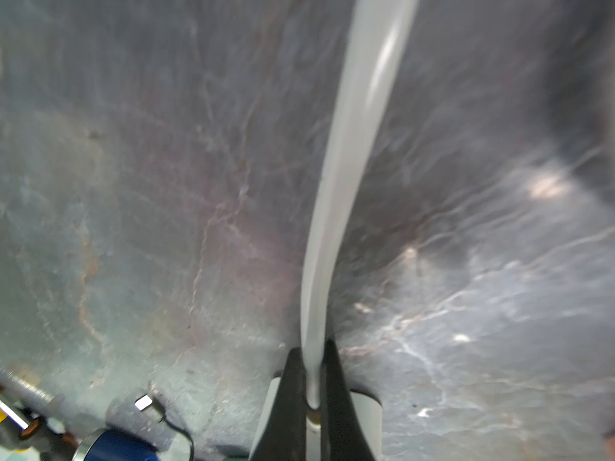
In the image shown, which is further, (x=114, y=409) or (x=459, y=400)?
(x=114, y=409)

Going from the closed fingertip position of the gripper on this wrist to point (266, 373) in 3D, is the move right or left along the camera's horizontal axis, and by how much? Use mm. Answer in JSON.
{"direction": "left", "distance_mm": 21}

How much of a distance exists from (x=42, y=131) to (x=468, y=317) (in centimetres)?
13.6

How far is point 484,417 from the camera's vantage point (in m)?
0.10

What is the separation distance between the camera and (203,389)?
6.01 inches

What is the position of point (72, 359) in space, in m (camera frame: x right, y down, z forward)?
(-0.163, 0.083, 0.182)

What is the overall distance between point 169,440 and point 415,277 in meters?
0.28

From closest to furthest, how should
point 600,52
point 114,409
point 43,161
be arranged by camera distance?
point 600,52
point 43,161
point 114,409

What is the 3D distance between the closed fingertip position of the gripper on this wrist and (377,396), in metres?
0.04

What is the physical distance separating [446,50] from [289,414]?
8.1 cm

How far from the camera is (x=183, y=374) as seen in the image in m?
0.15

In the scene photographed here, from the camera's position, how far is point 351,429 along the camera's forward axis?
0.205ft

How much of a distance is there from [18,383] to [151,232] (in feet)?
1.08

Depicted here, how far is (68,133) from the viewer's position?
75mm

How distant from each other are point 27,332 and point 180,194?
195 millimetres

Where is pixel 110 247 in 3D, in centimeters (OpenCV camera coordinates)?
(-7.6, 0.6, 10.0)

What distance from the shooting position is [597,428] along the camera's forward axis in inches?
3.42

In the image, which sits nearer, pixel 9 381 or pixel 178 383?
pixel 178 383

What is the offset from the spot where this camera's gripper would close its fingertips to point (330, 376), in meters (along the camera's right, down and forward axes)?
(0.006, -0.007, -0.018)

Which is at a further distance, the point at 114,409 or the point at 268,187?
the point at 114,409

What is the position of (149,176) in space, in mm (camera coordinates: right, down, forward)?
(-46, -15, 76)

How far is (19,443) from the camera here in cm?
31.2

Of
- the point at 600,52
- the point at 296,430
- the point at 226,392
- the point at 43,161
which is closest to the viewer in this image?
the point at 600,52

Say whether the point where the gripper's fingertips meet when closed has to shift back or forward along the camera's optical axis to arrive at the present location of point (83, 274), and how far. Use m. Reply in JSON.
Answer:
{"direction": "forward", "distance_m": 0.019}

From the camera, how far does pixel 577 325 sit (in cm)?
6.8

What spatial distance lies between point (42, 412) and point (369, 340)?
439 mm

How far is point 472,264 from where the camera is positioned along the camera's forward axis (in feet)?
0.21
